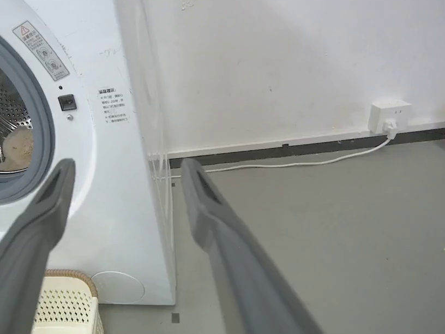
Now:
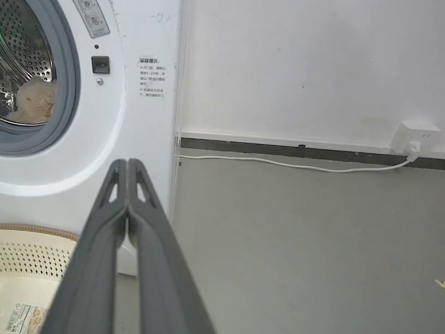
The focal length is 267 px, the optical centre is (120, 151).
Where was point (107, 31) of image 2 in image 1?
[66, 73]
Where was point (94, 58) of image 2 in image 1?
[60, 98]
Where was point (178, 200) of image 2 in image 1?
[175, 223]
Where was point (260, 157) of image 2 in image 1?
[249, 164]
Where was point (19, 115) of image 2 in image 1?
[7, 164]
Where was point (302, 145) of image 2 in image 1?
[285, 144]
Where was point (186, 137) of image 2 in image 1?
[174, 158]
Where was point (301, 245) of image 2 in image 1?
[305, 241]
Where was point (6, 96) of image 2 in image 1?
out of view
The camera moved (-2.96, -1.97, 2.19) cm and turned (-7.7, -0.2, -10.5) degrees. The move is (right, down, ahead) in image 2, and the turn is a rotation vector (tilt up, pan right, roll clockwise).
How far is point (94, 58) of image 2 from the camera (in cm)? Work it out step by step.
Match in image 1: (60, 98)
Lens distortion: small
Without the rotation = (60, 98) rotated by (7.7, 0.2, 10.5) degrees = (73, 49)
Disparity in x = 73 − 94 = -21 px
Pixels from centre = 73 − 120 = -47 px
Depth = (focal length × move right − pixels from centre × move ahead) ÷ disparity = (267 × (-2.96) − (-47) × 2.19) ÷ (-21) = (-790.32 − (-102.93)) ÷ (-21) = -687.39 ÷ (-21) = 32.7 cm
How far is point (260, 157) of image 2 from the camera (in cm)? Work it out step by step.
Match in image 1: (249, 164)
Lens distortion: small
Without the rotation = (249, 164) rotated by (7.7, 0.2, 10.5) degrees = (248, 152)
Disparity in x = 248 − 260 = -12 px
Pixels from centre = 248 − 120 = 128 px
Depth = (focal length × move right − pixels from centre × move ahead) ÷ disparity = (267 × (-2.96) − 128 × 2.19) ÷ (-12) = (-790.32 − 280.32) ÷ (-12) = -1070.64 ÷ (-12) = 89.2 cm
